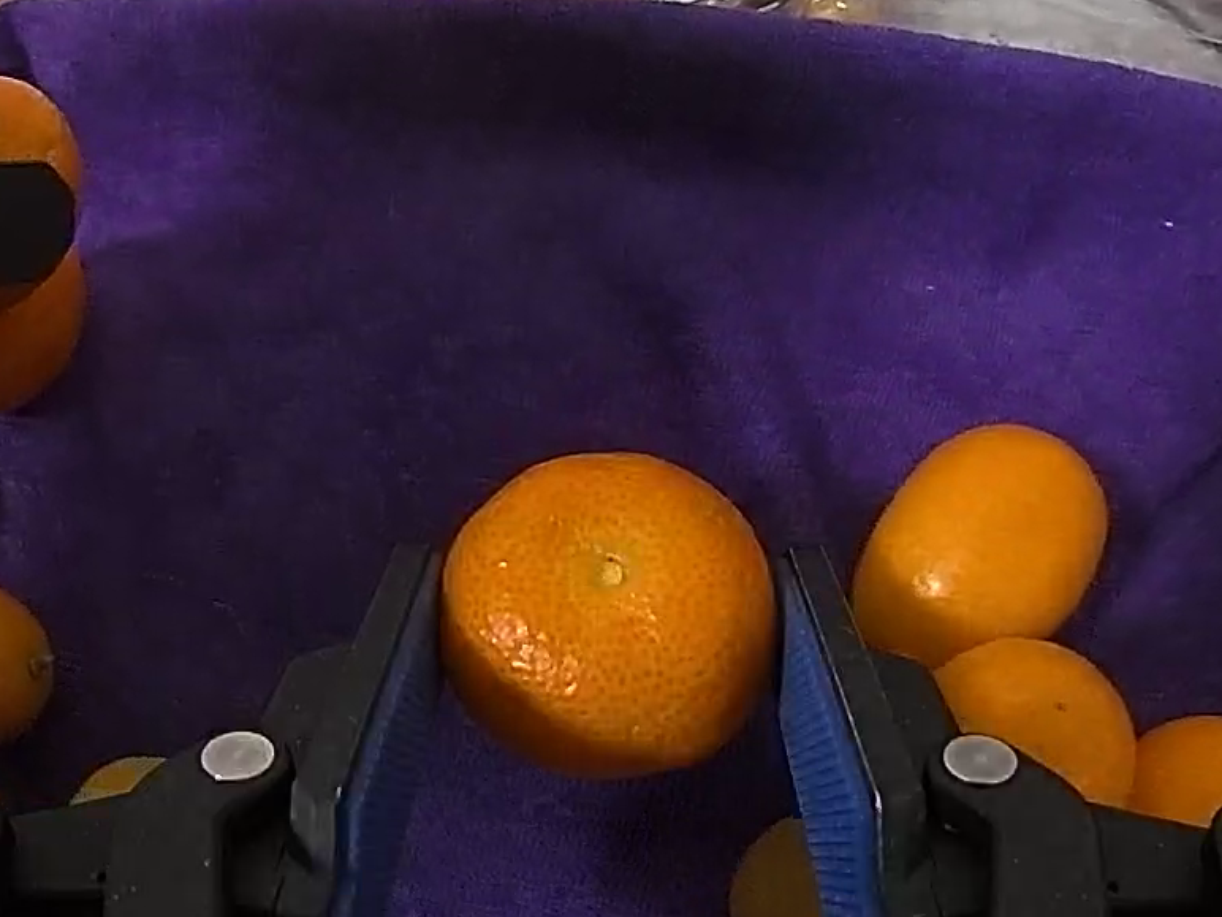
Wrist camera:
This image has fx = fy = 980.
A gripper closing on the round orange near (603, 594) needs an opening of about 3.7 centimetres.
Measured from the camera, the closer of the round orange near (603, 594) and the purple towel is the round orange.
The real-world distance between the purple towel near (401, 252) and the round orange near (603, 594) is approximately 10.6 centimetres.
